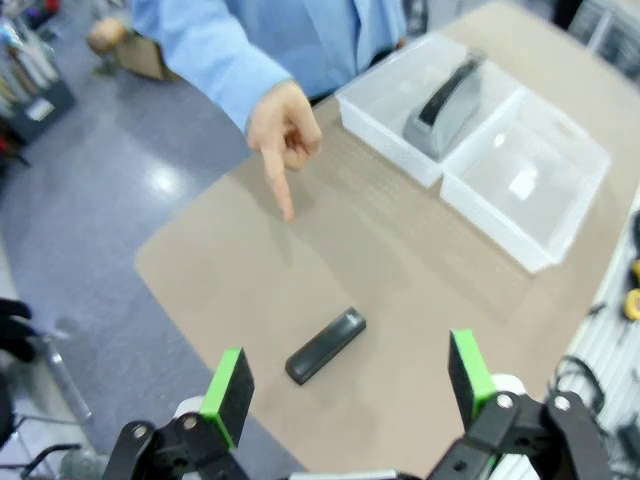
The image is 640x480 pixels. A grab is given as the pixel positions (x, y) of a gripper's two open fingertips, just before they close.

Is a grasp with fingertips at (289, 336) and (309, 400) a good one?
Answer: Yes

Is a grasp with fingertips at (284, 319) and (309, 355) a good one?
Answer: No

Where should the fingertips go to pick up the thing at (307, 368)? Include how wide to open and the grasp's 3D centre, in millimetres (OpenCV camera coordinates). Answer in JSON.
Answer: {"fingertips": [[311, 332], [339, 363]], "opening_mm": 54, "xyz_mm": [5, 129, 449]}

